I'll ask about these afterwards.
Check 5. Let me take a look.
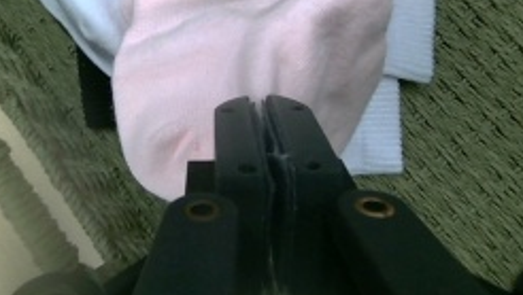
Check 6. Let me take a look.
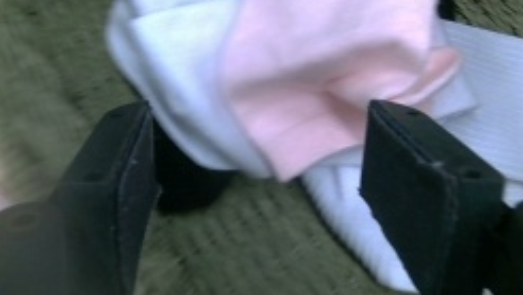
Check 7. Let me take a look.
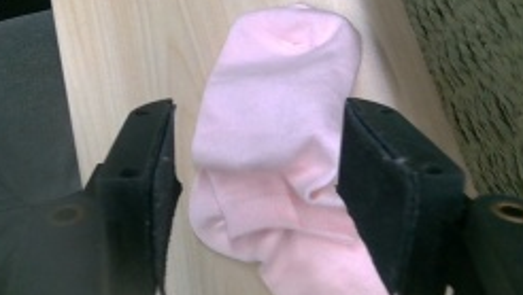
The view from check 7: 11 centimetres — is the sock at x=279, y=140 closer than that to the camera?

nope

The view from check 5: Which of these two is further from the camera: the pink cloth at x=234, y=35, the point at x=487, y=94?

point at x=487, y=94

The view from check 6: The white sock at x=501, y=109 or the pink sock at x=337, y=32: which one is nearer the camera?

pink sock

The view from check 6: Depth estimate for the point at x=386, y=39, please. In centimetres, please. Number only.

15.8

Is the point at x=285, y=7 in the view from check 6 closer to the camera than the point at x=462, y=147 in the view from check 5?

yep

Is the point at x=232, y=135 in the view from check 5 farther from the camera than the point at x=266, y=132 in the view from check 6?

nope

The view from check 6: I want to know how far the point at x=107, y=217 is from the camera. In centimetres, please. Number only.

7.1

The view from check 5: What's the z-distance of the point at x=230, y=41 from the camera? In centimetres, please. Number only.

13.9

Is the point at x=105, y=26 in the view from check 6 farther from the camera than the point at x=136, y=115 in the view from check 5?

yep

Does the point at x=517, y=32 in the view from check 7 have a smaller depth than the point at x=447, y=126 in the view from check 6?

yep

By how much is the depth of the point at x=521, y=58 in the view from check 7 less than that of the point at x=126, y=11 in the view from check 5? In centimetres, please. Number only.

5.4

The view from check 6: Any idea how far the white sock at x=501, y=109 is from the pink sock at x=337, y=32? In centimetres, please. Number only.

9.5

